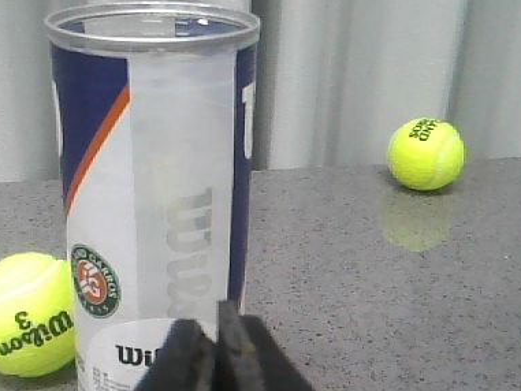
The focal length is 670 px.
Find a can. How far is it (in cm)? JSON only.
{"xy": [152, 75], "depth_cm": 21.1}
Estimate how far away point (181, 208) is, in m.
0.234
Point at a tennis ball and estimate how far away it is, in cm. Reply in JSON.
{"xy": [18, 311], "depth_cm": 34.5}
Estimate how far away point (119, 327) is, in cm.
25.5
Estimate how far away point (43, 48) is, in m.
0.593
